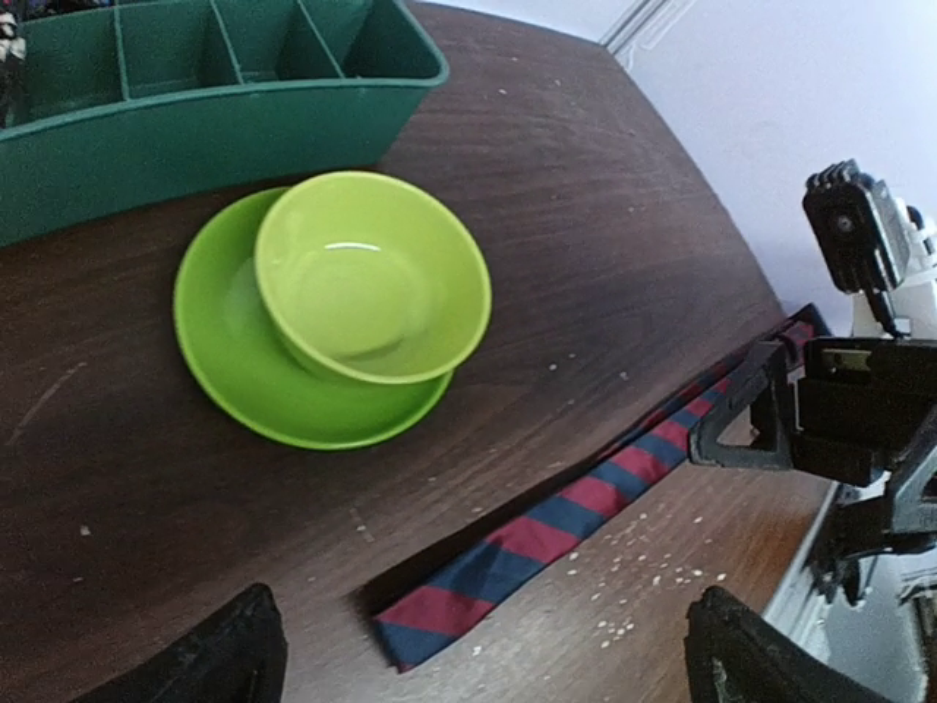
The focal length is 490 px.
Question: To the gripper's fingertips, which is closer: the dark green divided tray at (154, 101) or the lime-green plate at (236, 355)?
Answer: the lime-green plate

Question: The lime bowl at (375, 284) is fixed in place; which horizontal direction should the dark green divided tray at (154, 101) be shifted to reach it?
Answer: right

Question: Answer farther or closer: relative to the camera, which way must the dark green divided tray at (154, 101) move to reach the lime bowl at (375, 284)?
Answer: farther

Question: Compared to the dark green divided tray at (154, 101), which way vertically is the lime bowl at (375, 284) in the image, down or up?
Answer: down

